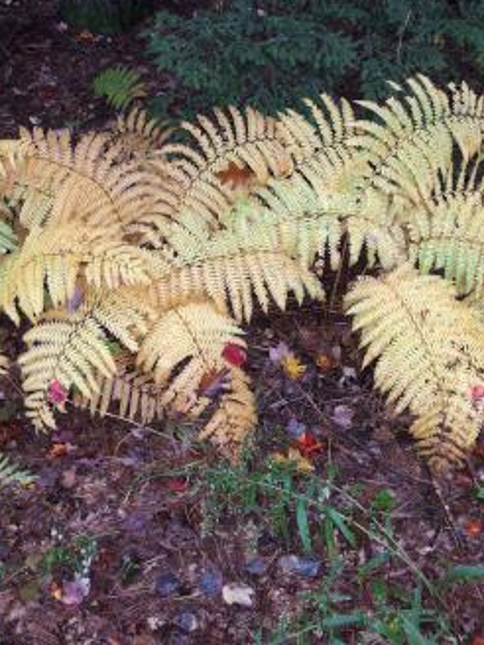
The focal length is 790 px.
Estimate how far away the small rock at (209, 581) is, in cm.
251.4
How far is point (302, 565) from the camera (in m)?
2.551
